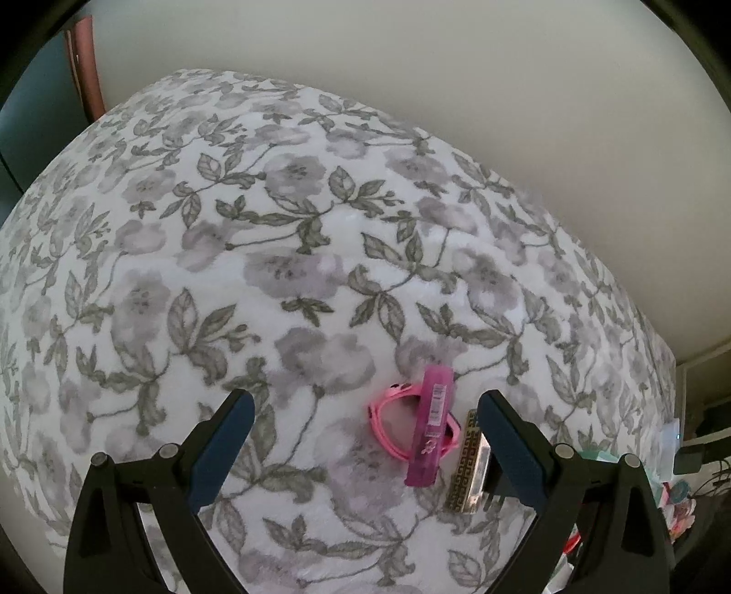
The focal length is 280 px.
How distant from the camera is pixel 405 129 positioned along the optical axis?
315 mm

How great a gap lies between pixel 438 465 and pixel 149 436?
0.199 metres

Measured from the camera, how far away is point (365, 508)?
157 millimetres

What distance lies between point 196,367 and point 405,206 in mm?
230

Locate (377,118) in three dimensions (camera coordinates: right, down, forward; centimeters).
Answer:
(1.8, -26.8, 31.7)

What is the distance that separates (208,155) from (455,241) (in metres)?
0.282

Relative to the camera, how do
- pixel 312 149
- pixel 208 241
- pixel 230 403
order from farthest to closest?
pixel 312 149 → pixel 208 241 → pixel 230 403

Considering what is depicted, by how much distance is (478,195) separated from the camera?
0.290m

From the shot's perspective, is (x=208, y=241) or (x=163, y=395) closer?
(x=163, y=395)

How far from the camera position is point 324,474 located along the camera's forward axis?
16.2 cm

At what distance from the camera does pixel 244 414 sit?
0.326ft

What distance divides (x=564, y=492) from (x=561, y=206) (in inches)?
16.74

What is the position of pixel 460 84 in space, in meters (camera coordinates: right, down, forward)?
(0.129, -0.307, 0.265)

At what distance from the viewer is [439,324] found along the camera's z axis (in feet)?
0.713

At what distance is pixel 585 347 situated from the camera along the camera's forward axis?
23.0cm

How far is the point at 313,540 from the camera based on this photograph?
0.141 metres

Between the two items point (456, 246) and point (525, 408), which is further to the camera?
point (456, 246)

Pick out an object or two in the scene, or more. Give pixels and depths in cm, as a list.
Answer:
- magenta tube (432,430): 16.0 cm
- floral blanket (283,274): 19.9 cm
